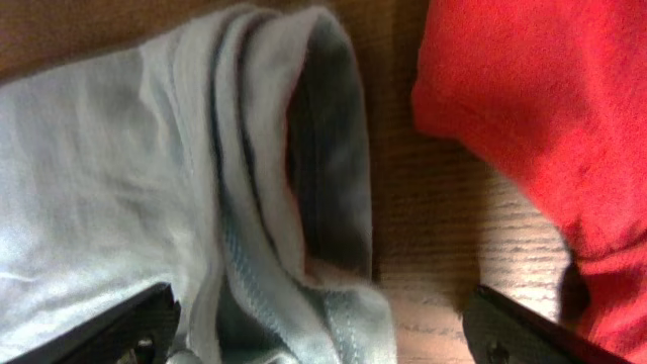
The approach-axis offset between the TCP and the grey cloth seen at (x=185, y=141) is 1.9 cm.
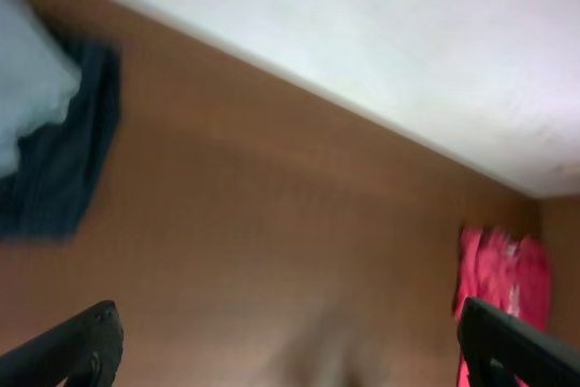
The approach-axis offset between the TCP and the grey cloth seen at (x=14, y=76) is 26.1 cm.
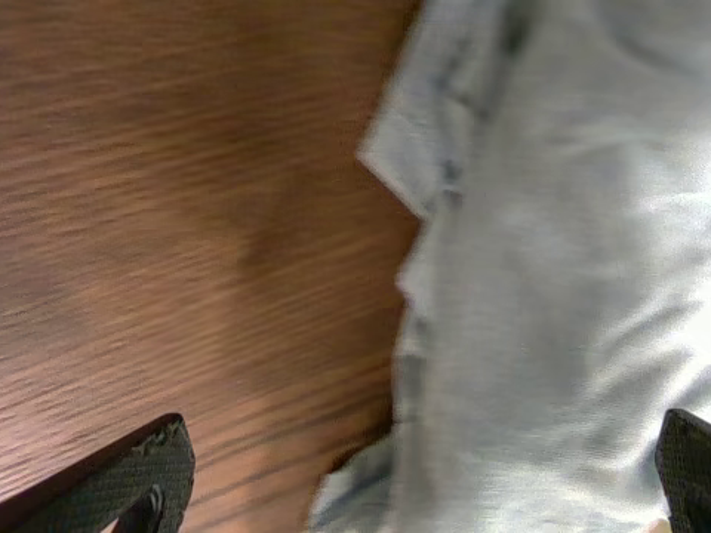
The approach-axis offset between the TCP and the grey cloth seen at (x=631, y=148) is 6.9 cm.
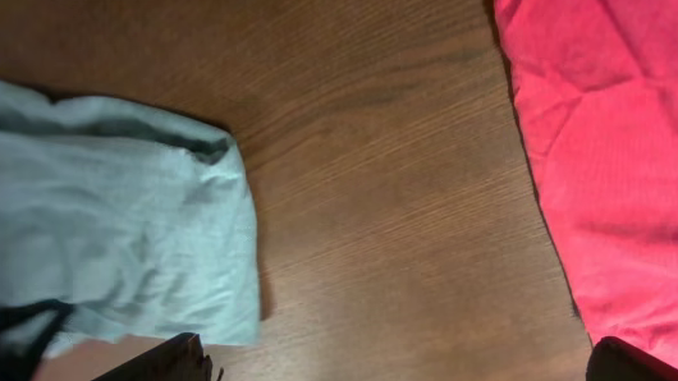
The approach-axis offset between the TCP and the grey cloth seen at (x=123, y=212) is 20.7 cm.
